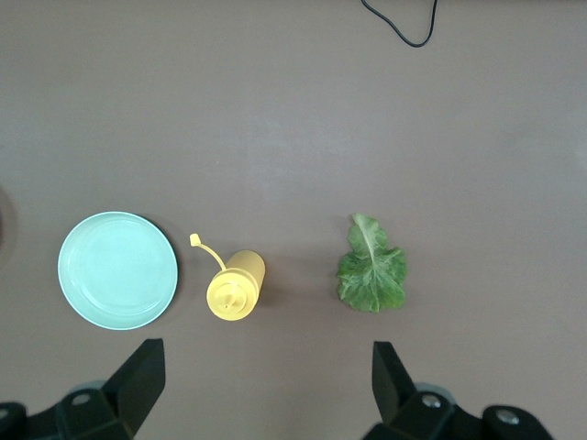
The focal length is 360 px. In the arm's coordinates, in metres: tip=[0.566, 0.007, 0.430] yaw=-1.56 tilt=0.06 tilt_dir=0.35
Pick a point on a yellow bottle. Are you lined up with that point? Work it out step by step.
Yellow bottle: pixel (235, 288)
Spot straight below the gripper: (292, 242)
Offset right in the picture ≈ -0.066 m
Offset up in the picture ≈ -0.036 m
Picture right, in the arm's axes = (cos(yaw), sin(yaw)) = (cos(-1.56), sin(-1.56)) = (0.011, -1.000)
Picture up, in the arm's axes = (-sin(yaw), cos(yaw)) = (1.000, 0.011)
Move = offset right × picture right + offset up × picture up = -0.066 × (0.011, -1.000) + (-0.036) × (1.000, 0.011) = (-0.037, 0.066) m
New position = tip + move = (0.566, 0.007) + (-0.037, 0.066) = (0.529, 0.073) m
Distance to move = √((-0.037)² + 0.066²) = 0.076 m
Lined up (within 0.02 m)? 0.076 ≥ 0.02, so no
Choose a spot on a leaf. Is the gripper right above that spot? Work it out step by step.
Leaf: pixel (371, 272)
Spot straight below the gripper: (292, 242)
Offset right in the picture ≈ 0.130 m
Offset up in the picture ≈ -0.050 m
Picture right, in the arm's axes = (cos(yaw), sin(yaw)) = (cos(-1.56), sin(-1.56)) = (0.011, -1.000)
Picture up, in the arm's axes = (-sin(yaw), cos(yaw)) = (1.000, 0.011)
Move = offset right × picture right + offset up × picture up = 0.130 × (0.011, -1.000) + (-0.050) × (1.000, 0.011) = (-0.049, -0.131) m
New position = tip + move = (0.566, 0.007) + (-0.049, -0.131) = (0.517, -0.124) m
Distance to move = √((-0.049)² + (-0.131)²) = 0.140 m
Lined up (within 0.02 m)? 0.140 ≥ 0.02, so no
